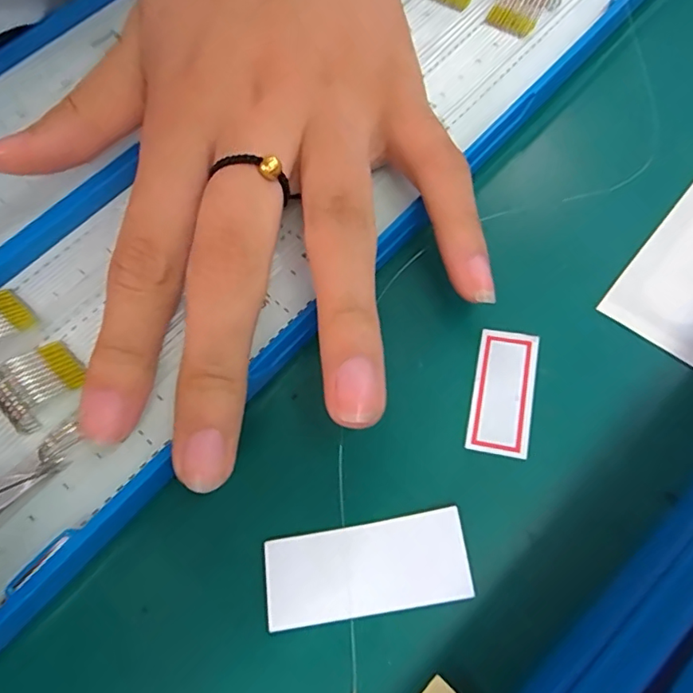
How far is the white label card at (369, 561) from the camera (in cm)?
12.4
